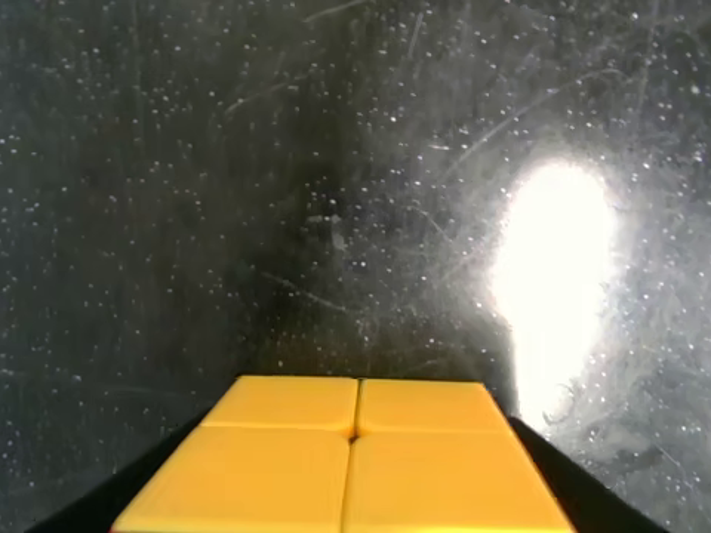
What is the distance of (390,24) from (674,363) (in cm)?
8.9

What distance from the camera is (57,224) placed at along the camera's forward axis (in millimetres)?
101

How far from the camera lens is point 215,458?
0.224 feet

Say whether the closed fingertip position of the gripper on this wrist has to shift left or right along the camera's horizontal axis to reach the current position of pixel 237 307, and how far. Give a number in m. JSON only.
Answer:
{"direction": "left", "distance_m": 0.027}

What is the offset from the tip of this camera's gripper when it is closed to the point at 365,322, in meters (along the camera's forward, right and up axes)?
(0.001, 0.000, 0.020)

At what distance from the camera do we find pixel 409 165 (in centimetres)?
9.6

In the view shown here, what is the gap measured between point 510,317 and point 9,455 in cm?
11.2

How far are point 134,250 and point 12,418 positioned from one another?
0.05 metres

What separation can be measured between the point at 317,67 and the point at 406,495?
0.08 meters

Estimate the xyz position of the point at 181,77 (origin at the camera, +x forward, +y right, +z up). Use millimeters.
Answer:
(97, -34, 37)

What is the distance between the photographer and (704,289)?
9.6cm

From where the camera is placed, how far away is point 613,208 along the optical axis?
95 mm

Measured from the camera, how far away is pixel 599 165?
94 mm

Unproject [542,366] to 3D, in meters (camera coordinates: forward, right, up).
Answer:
(0.099, 0.039, -0.021)

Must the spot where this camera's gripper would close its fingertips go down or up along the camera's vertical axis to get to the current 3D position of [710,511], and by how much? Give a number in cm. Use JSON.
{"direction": "down", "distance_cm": 2.0}

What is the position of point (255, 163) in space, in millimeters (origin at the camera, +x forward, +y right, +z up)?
(98, -20, 21)

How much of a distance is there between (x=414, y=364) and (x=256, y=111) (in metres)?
0.06

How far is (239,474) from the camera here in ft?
0.21

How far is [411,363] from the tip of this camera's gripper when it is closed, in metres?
0.01

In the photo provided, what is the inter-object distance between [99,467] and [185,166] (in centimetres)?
6.8

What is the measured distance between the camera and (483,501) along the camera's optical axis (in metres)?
0.06

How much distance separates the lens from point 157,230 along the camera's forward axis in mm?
100
